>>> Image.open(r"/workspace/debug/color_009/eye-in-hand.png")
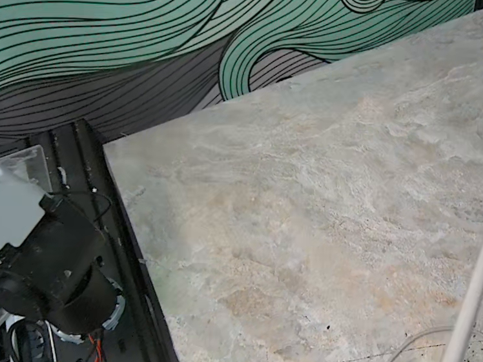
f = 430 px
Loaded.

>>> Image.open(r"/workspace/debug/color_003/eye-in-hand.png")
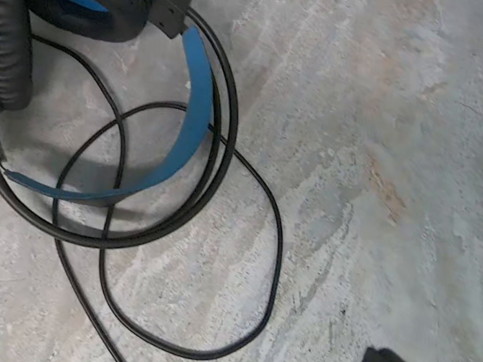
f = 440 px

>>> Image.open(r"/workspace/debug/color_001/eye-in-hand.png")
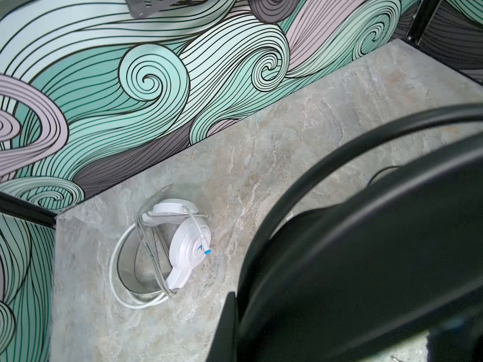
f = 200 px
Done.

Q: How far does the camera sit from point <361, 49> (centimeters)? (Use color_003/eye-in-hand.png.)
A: 41.4 cm
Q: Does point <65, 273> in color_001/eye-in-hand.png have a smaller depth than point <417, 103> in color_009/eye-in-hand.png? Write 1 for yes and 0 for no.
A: 1
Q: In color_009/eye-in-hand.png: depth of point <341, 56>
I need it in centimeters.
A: 82.5 cm
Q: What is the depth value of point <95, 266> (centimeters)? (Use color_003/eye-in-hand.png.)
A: 29.5 cm
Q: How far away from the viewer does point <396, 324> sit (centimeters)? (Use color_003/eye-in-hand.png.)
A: 35.8 cm
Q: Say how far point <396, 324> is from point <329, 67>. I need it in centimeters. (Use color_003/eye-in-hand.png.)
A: 19.3 cm
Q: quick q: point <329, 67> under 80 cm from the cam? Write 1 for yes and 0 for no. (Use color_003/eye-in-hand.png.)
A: 1
